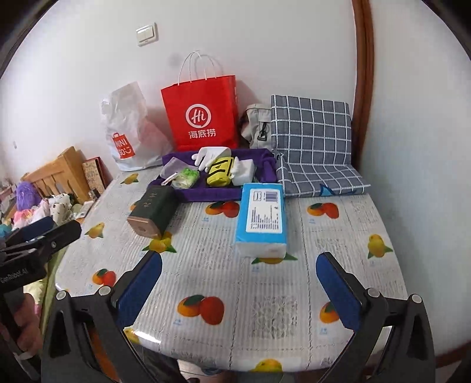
**Question:** Which of the blue tissue pack seen at (260, 232) or the grey checked cloth seen at (311, 132) would throw a shadow covering less area if both stood equally far from a single light?
**Answer:** the blue tissue pack

**Question:** If the left arm grips the blue tissue pack seen at (260, 232) across its width and the right arm grips the grey checked cloth seen at (311, 132) the same way, which arm's gripper is open narrower, left arm or right arm?
**Answer:** left arm

